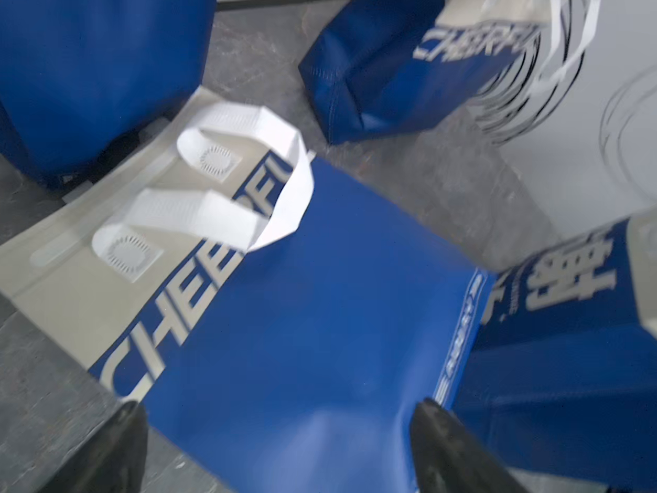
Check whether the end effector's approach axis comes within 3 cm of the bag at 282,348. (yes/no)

no

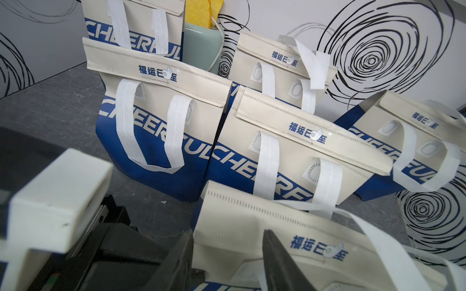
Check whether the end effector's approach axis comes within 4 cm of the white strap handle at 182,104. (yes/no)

no

